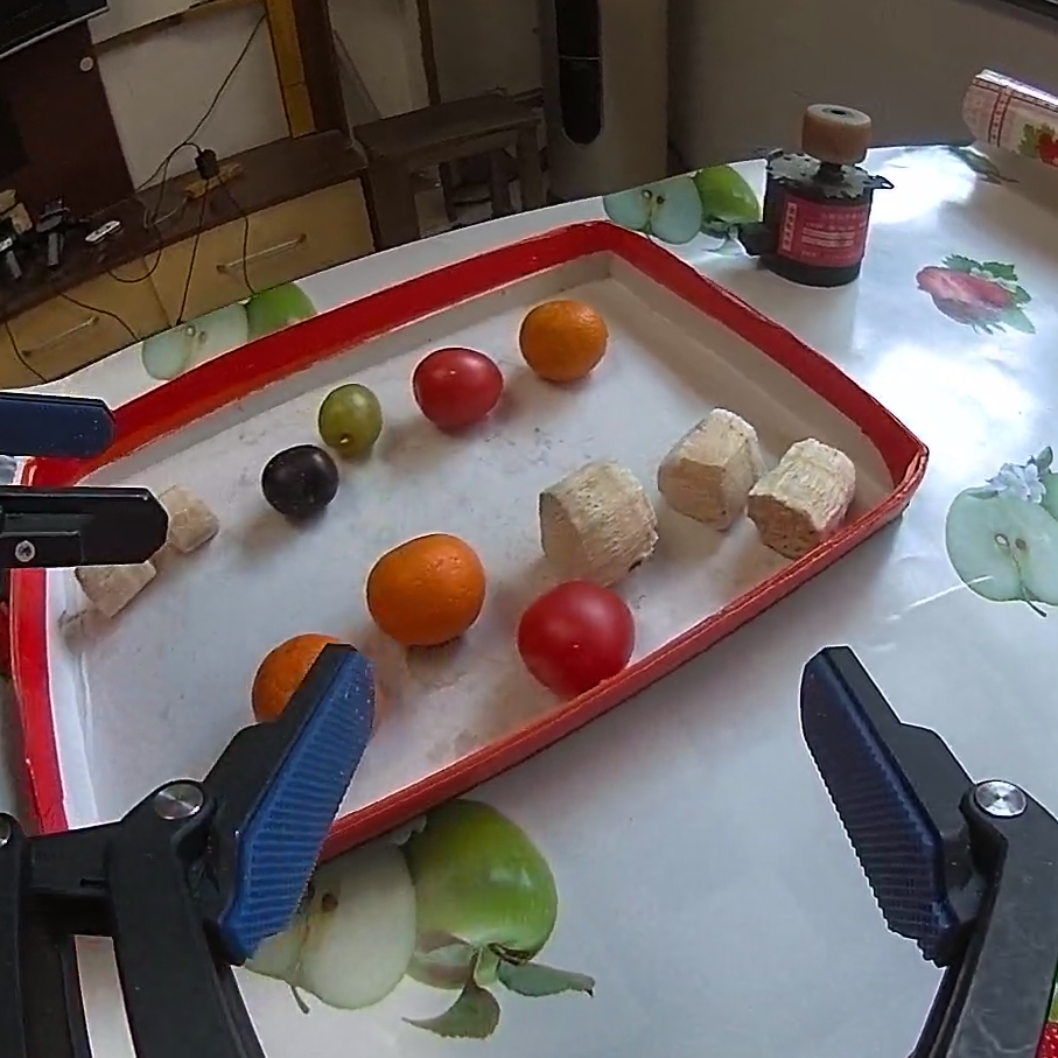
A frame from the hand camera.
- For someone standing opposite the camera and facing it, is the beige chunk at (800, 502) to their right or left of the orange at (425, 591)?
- Left
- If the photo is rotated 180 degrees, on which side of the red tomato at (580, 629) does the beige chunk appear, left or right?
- Left
